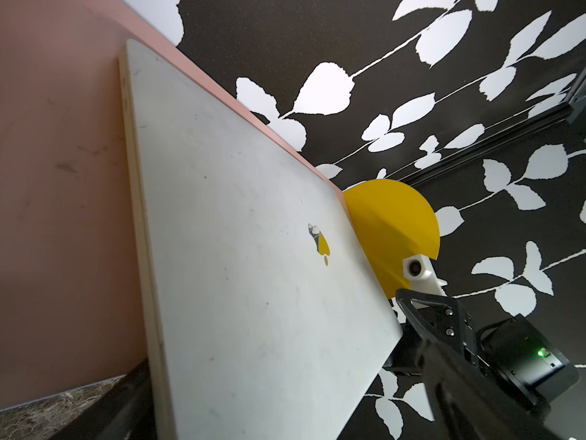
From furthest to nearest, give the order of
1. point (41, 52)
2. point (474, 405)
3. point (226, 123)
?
point (226, 123) → point (41, 52) → point (474, 405)

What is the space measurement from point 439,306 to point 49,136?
0.33 meters

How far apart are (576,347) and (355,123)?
64.9 centimetres

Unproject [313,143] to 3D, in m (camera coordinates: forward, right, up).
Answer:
(0.496, 0.043, 0.145)

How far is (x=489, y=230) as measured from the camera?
0.63m

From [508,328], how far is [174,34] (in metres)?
0.49

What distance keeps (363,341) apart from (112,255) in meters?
0.19

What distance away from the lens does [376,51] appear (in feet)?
1.13

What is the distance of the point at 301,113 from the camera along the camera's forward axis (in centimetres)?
41.8

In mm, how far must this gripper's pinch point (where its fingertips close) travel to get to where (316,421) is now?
48

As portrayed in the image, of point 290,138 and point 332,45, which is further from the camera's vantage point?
point 290,138

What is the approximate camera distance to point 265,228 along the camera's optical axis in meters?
0.16

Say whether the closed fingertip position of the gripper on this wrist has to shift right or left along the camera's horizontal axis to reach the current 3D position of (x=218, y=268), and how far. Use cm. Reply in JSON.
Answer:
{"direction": "left", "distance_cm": 3.7}

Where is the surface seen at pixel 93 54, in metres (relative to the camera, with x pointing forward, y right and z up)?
(0.127, -0.101, 0.079)

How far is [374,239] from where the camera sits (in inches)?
16.87

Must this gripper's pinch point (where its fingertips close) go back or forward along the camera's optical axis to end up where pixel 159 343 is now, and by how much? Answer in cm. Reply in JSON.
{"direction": "back", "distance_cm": 1.8}

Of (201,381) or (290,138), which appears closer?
(201,381)

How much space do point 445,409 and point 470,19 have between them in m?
0.45

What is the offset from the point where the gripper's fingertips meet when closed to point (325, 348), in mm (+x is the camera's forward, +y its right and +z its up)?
(60, 17, -27)

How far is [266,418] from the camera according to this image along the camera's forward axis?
9.6cm

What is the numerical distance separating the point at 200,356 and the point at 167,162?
81mm

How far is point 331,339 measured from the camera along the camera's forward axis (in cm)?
16.9

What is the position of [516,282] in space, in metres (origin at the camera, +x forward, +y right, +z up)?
(0.579, 0.543, -0.141)

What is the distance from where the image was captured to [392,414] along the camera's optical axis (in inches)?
26.44

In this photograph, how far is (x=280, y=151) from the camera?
26.6 centimetres

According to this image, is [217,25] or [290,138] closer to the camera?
[217,25]

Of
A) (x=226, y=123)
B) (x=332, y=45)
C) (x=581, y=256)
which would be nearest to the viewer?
(x=226, y=123)
